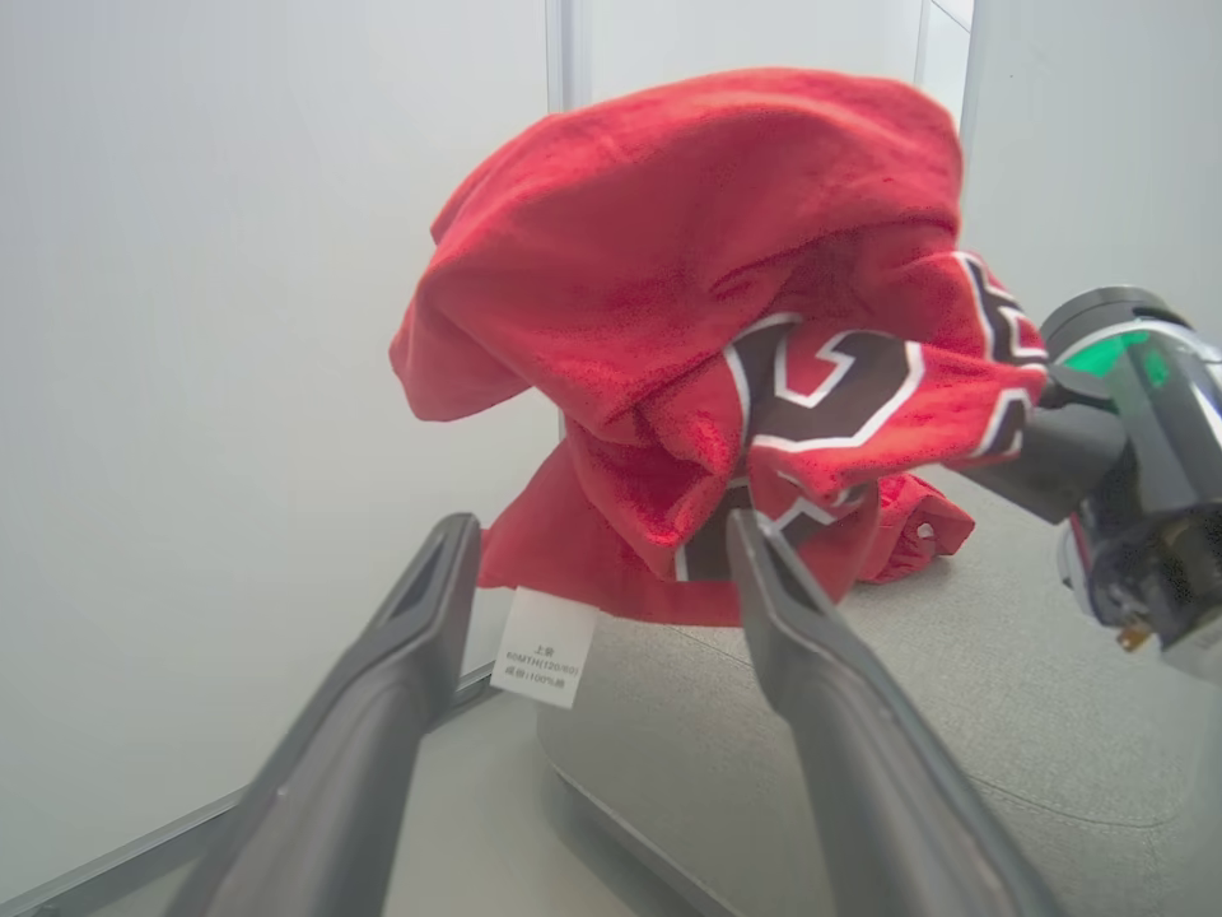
1. For a two-finger grasp, how wide is the small white care label? Use centimetres. Answer in JSON.
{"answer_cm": 2.3}
2. What depth does the camera see the small white care label at? Use centimetres. Answer in JSON.
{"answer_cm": 16.7}
